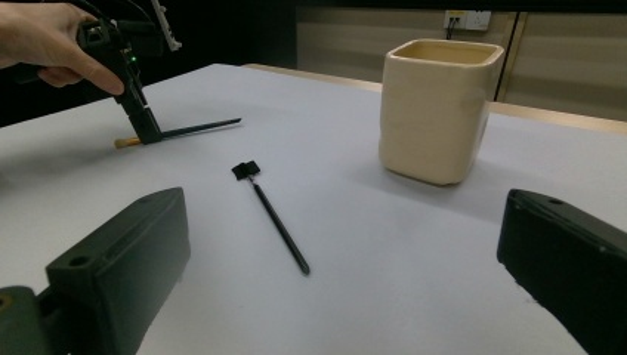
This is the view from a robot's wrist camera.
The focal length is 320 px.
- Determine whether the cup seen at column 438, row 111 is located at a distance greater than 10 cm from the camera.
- yes
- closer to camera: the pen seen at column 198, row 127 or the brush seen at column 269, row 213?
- the brush
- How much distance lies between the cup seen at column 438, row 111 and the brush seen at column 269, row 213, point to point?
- approximately 15.9 cm
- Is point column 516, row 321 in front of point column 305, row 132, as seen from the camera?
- yes
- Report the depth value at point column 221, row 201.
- approximately 29.2 cm
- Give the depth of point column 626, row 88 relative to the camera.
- approximately 114.4 cm
